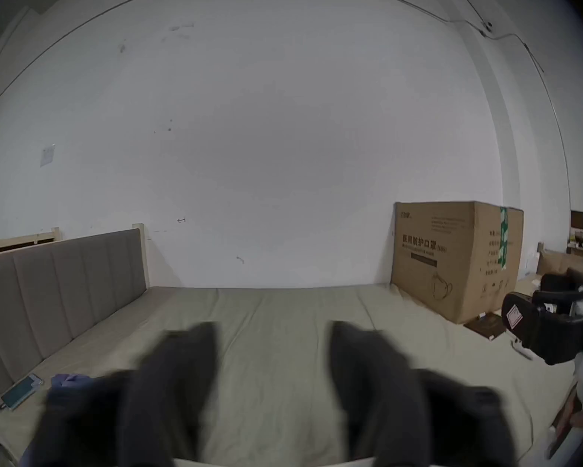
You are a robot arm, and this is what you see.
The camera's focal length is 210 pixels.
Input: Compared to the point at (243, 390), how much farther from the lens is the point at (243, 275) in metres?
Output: About 0.730 metres.
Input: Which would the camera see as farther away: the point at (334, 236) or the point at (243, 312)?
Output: The point at (334, 236), by depth.
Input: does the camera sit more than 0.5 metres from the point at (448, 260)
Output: yes
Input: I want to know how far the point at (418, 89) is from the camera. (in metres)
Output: 1.121 metres.
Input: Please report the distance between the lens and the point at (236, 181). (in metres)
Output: Depth: 1.084 metres.
